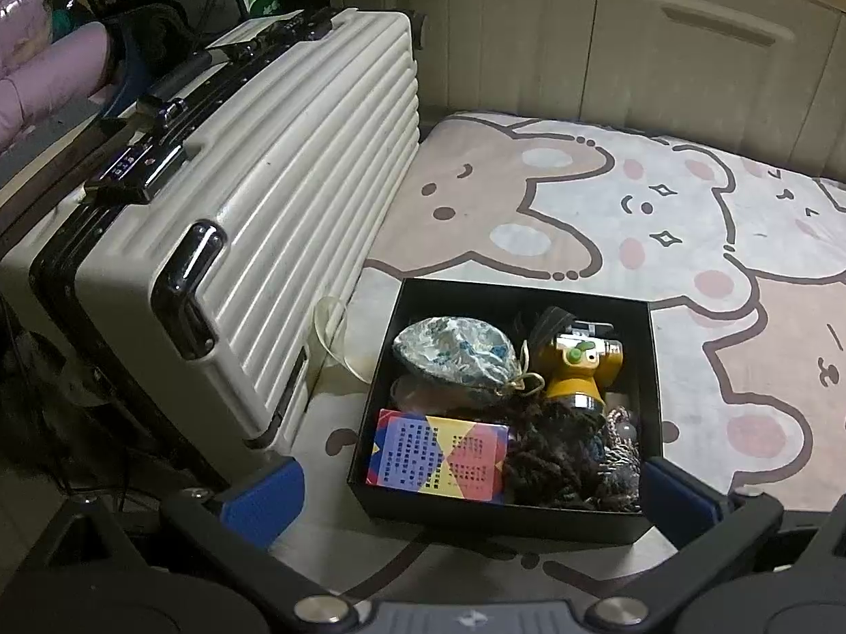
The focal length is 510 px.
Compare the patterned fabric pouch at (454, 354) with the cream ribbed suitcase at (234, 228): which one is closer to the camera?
cream ribbed suitcase
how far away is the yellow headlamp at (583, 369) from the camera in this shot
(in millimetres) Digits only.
363
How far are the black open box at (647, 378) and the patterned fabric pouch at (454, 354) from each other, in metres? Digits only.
0.142
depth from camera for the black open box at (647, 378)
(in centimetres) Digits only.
35.7
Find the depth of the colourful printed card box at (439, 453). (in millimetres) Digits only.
328
